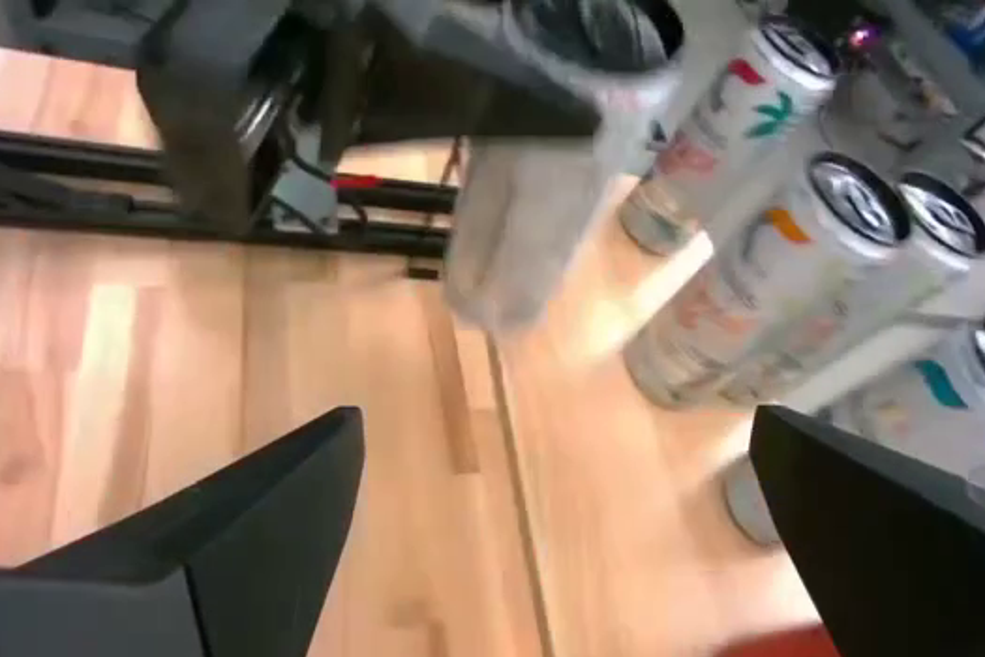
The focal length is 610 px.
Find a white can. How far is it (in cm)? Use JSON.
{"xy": [950, 244], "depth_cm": 26.9}
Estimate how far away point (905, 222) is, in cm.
26.0
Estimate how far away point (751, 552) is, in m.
0.326
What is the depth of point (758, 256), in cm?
27.2
